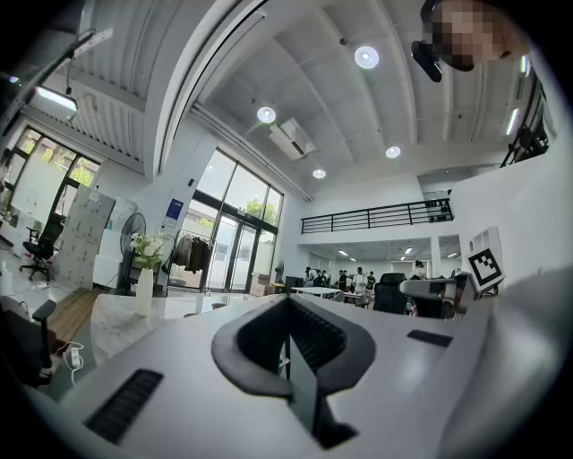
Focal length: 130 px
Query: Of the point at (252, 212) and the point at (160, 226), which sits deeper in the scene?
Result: The point at (252, 212).
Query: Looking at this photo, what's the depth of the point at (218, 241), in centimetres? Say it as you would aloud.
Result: Three hundred eighty-nine centimetres.
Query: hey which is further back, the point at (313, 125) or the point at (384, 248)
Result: The point at (384, 248).
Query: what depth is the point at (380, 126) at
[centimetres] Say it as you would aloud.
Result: Three hundred fifty centimetres.
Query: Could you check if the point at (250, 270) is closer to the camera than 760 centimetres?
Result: Yes.
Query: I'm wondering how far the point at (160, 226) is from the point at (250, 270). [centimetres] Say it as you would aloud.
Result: Three hundred fourteen centimetres.
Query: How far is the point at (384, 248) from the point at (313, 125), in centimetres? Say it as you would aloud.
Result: Five hundred seventy-three centimetres.
